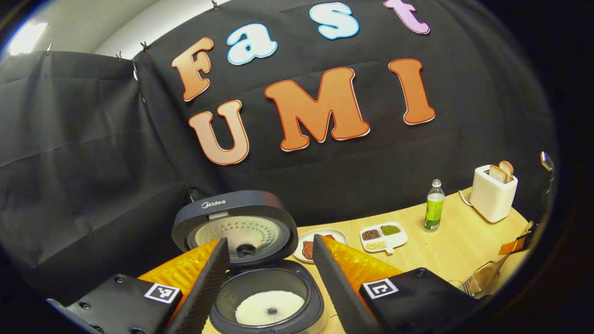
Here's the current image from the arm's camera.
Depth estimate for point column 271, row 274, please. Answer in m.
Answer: 0.411 m
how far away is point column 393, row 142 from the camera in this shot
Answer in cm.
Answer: 71.7 cm
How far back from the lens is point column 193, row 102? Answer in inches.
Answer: 32.0 in
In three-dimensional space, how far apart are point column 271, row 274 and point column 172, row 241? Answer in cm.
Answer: 68.4 cm
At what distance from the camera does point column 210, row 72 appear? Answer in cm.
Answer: 74.6 cm
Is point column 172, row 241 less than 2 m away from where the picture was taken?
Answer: Yes
